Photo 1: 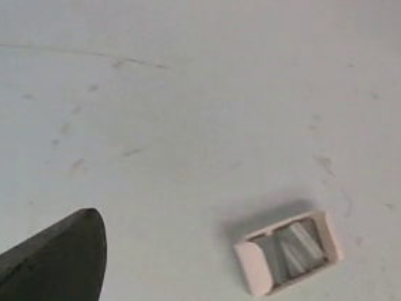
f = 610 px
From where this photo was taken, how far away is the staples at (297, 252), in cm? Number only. 33.8
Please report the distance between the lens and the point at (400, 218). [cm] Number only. 38.8
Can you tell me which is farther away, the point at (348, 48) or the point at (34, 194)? point at (348, 48)
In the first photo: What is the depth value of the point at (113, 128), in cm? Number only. 31.8
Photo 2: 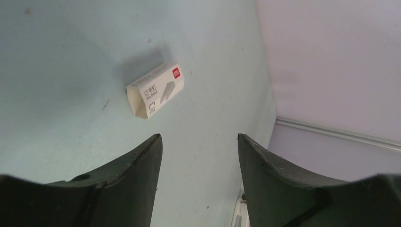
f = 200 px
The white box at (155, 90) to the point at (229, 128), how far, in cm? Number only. 25.3
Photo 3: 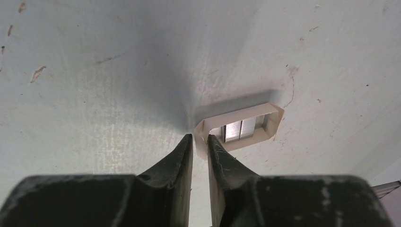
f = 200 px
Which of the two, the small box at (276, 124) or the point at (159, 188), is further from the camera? small box at (276, 124)
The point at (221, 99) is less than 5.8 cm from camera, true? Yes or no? no
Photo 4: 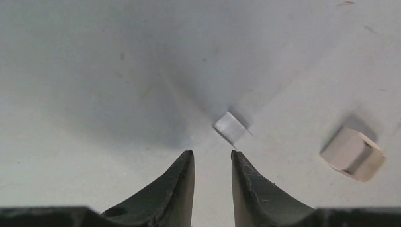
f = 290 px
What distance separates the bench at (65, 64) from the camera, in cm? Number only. 11.1
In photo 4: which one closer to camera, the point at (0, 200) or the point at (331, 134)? point at (0, 200)
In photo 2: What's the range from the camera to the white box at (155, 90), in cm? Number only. 16.7
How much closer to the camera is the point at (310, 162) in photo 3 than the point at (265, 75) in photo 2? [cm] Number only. 29.1
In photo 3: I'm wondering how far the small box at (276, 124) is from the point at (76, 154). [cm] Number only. 14.9
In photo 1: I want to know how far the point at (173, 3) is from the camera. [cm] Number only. 35.4
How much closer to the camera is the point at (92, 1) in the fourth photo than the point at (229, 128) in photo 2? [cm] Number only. 29.2
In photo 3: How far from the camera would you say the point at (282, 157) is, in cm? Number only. 23.3
